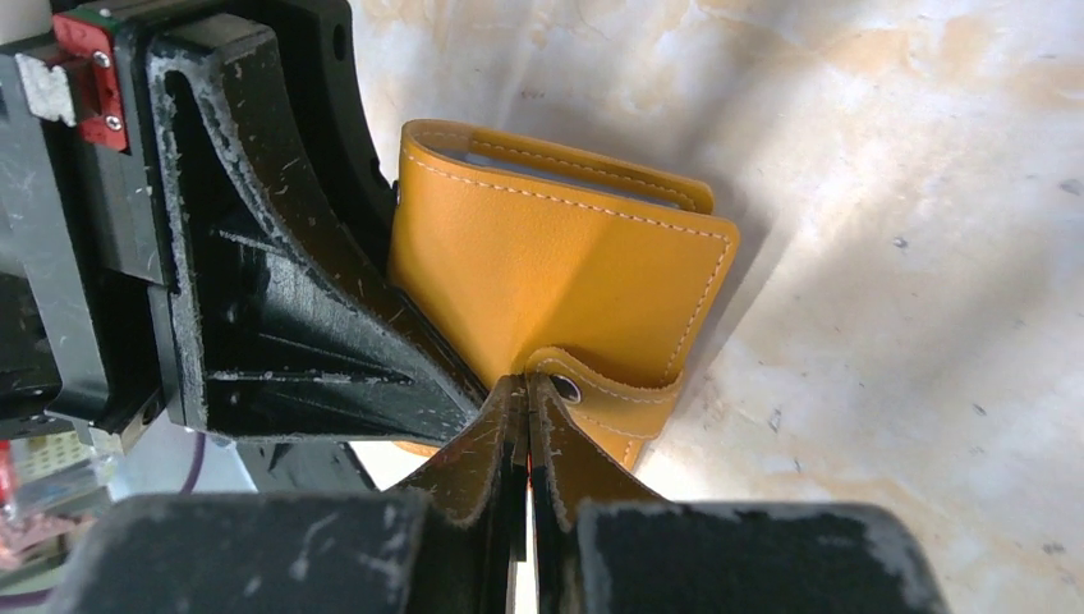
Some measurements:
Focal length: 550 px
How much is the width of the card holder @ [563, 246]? Roughly 74 mm.
